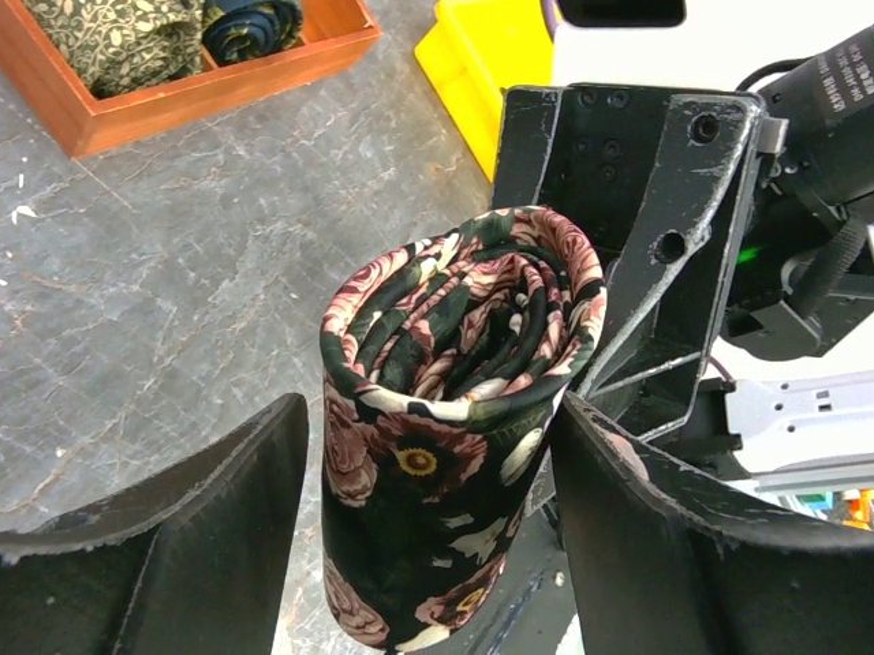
How far does the TCP still need to travel forward to reach the level of the cloth at (462,324) in centimeters? Number only. -> 1.2
Along the tool's pointing axis, how far past the tip is the wooden tray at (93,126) in centimeters? Number only. -> 20.0
To get my fingers lined up with the wooden tray, which way and how far do I move sideways in centimeters? Number only. Count right as positive. -> -17.7
For alignment with the cloth at (462,324), what lateral step should the arm take in centimeters? Number only. Positive means right. -> 0.9
